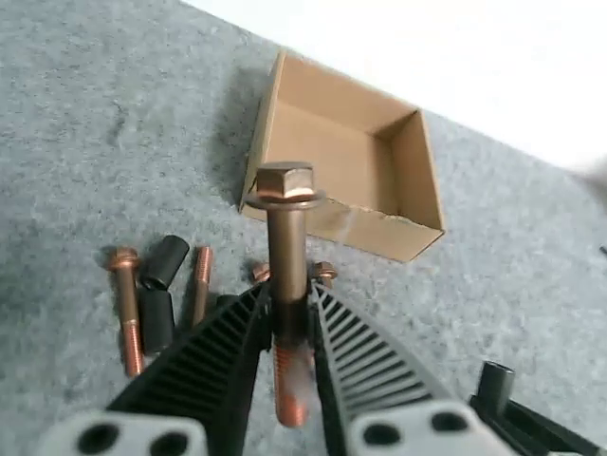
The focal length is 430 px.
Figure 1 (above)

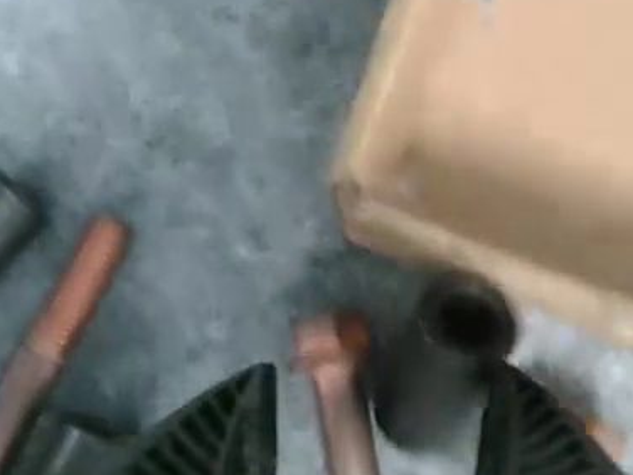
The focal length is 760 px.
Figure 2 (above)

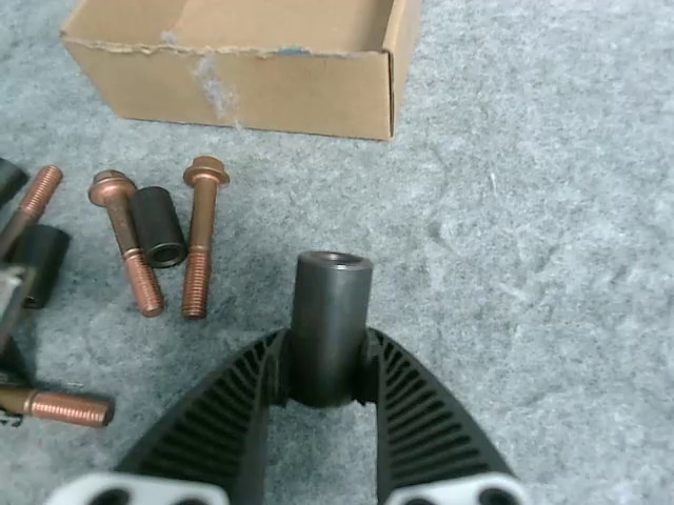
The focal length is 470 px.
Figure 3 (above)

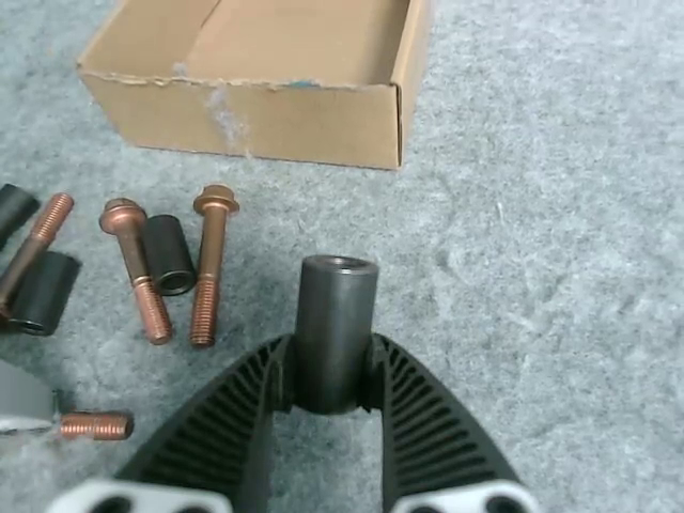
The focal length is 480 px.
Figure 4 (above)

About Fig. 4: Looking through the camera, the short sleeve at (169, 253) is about 8 in away.
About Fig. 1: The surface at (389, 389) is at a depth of 3 in.
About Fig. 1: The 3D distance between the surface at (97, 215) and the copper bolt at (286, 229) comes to 8 in.
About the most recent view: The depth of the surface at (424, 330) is 8 in.
